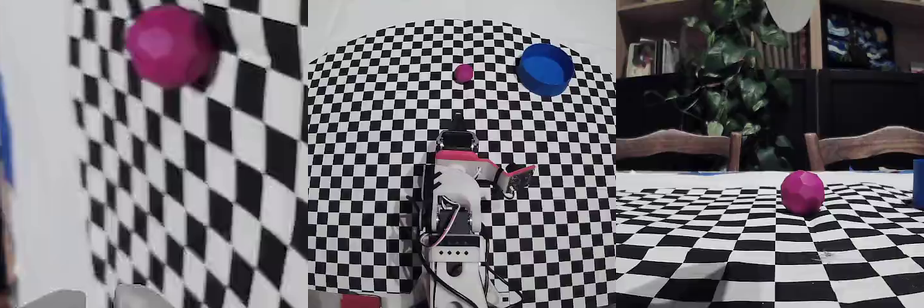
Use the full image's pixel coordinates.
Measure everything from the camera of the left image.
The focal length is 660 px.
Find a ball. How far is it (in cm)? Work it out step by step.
Pixel: (170, 44)
Opposite edges: (157, 8), (183, 85)
Apparent size = √((183 − 157)² + (85 − 8)²) = 81 px
True size ≈ 3.2 cm
Depth = focal length × true size / apparent size = 660 × 3.2 / 81 = 26.1 cm
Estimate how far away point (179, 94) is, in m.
0.283
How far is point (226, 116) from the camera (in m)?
0.250
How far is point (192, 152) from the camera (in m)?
0.284
